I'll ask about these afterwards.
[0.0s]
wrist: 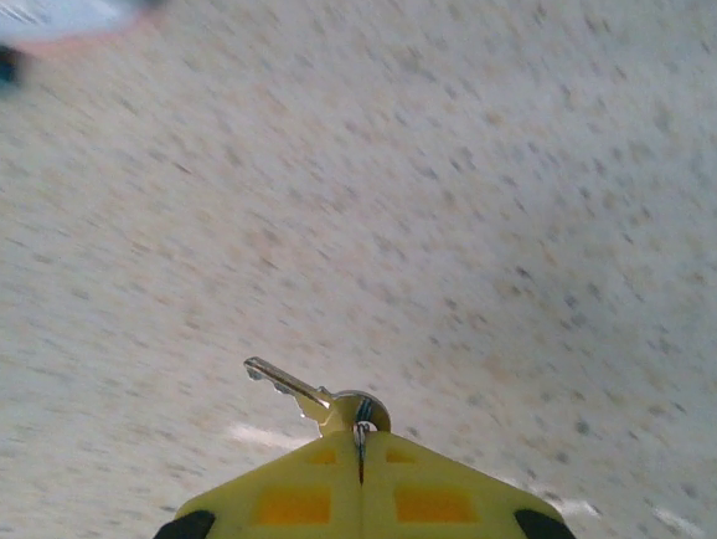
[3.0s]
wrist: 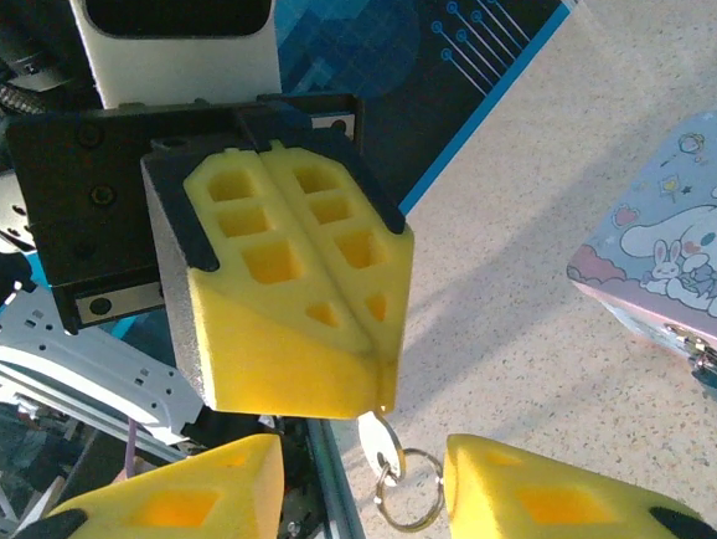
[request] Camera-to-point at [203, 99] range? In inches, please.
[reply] About 5.4 inches.
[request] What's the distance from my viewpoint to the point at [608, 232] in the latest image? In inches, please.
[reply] About 11.7 inches.
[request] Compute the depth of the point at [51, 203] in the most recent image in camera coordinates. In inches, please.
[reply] About 4.6 inches.
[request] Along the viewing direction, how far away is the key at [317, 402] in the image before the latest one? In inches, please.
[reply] About 3.9 inches.
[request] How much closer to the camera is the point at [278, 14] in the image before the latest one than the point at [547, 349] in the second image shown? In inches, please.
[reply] 9.0 inches.
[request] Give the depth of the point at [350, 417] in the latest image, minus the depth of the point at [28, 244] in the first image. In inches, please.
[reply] -4.2 inches.
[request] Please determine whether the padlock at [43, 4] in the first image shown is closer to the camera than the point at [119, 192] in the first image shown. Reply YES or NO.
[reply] YES.
